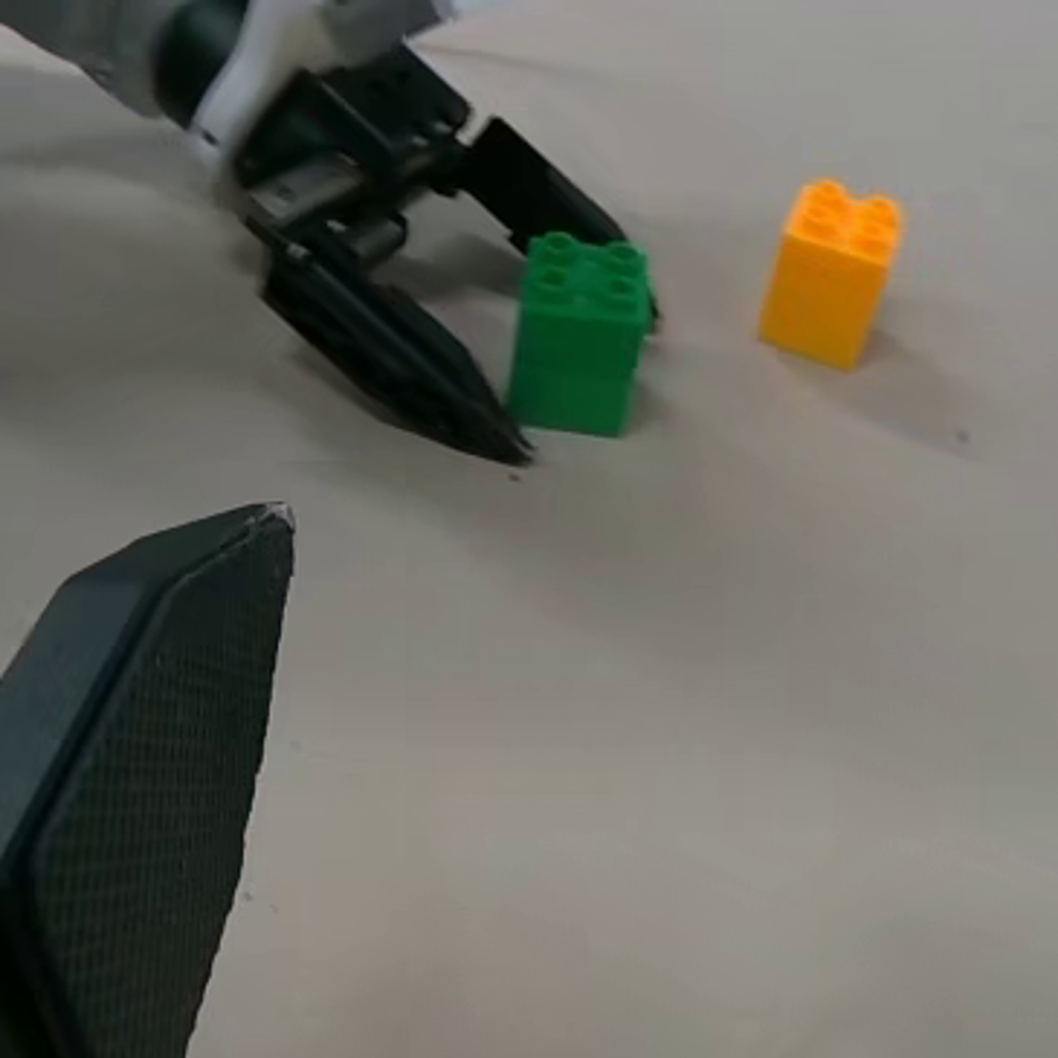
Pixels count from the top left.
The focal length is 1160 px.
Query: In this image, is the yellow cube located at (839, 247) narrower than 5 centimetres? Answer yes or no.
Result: Yes.
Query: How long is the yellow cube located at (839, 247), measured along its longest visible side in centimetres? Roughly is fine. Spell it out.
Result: Four centimetres.
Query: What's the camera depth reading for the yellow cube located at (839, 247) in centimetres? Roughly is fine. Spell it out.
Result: Thirty centimetres.
